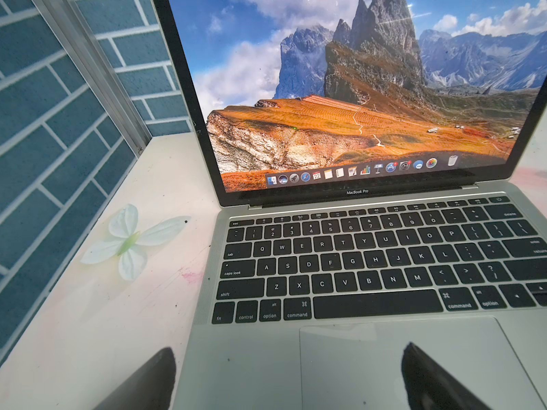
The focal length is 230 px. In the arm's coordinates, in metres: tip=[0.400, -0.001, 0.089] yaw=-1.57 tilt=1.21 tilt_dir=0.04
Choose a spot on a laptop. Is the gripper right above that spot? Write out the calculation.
Laptop: at (357, 269)
Spot straight below the gripper: (299, 383)
Error right in the picture ≈ 0.051 m
Error up in the picture ≈ 0.074 m
Picture right, in the arm's axes = (cos(yaw), sin(yaw)) = (cos(-1.57), sin(-1.57)) = (0.001, -1.000)
Picture up, in the arm's axes = (-sin(yaw), cos(yaw)) = (1.000, 0.001)
Move = error right · picture right + error up · picture up = 0.051 · (0.001, -1.000) + 0.074 · (1.000, 0.001) = (0.074, -0.051) m
Goal = tip + move = (0.400, -0.001) + (0.074, -0.051) = (0.474, -0.052) m
Distance to move = √(0.074² + (-0.051)²) = 0.090 m
Lined up (within 0.02 m)? 0.090 ≥ 0.02, so no
